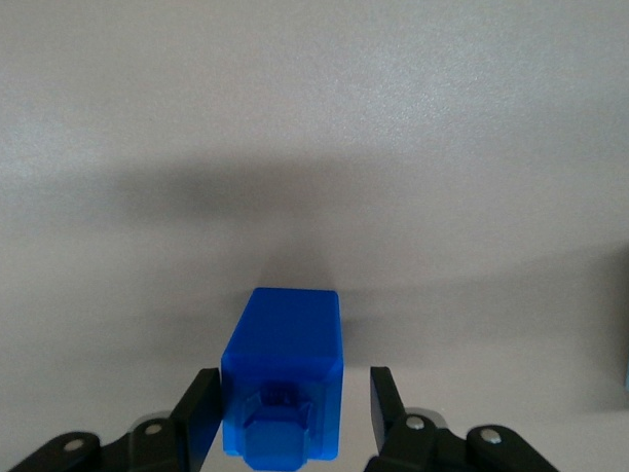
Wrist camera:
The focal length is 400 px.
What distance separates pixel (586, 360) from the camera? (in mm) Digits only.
214
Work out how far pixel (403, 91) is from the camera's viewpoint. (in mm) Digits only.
186
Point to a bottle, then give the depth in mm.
not in the image
